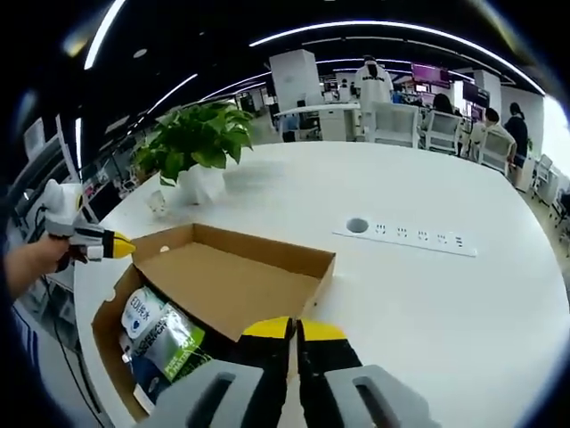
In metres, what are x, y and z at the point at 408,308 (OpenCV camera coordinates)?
(0.153, 0.103, 0.200)

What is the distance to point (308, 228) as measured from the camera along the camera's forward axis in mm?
359

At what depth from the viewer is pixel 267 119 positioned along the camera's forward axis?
478.4 centimetres

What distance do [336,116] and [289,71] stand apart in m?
2.962

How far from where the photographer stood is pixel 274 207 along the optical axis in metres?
0.438

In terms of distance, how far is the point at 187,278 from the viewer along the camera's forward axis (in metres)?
0.230

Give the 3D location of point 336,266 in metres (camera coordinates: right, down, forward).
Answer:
(0.067, 0.055, 0.281)

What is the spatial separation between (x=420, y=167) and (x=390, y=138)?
134.4 cm

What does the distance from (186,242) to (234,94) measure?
640.4 centimetres

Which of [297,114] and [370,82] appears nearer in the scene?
[370,82]

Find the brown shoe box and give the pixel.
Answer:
(104, 337)

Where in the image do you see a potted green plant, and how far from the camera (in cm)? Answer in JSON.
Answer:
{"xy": [198, 147], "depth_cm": 40.3}

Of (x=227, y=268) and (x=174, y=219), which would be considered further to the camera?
(x=174, y=219)

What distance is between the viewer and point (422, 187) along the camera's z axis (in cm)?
40.2

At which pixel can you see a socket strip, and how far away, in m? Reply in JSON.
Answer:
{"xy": [418, 237], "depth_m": 0.285}

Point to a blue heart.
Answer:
(136, 325)

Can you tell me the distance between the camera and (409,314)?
19.3 cm

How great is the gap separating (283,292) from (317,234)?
145mm

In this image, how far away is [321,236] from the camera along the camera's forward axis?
1.101 feet

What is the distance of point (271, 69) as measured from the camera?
382.7cm

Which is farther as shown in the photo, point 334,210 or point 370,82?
point 370,82
